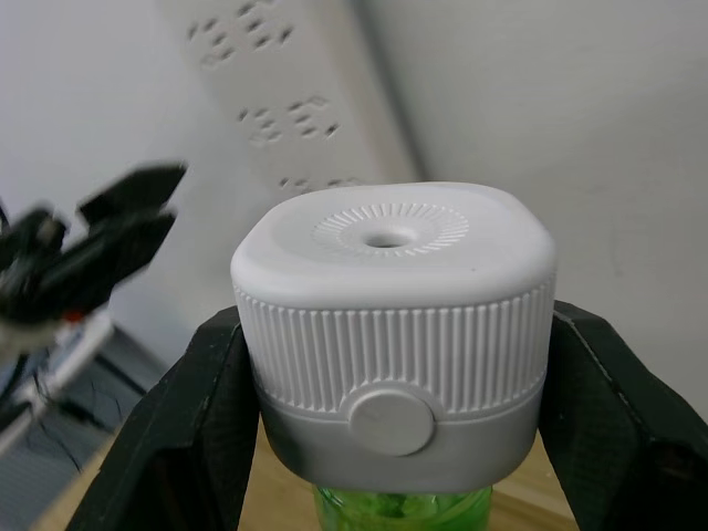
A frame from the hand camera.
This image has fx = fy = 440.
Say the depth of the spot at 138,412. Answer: 6.1 cm
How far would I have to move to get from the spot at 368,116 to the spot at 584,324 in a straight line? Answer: 14.7 cm
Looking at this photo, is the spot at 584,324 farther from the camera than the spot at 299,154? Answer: No
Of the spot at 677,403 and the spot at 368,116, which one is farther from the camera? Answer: The spot at 368,116
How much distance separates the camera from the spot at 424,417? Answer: 6.5 cm
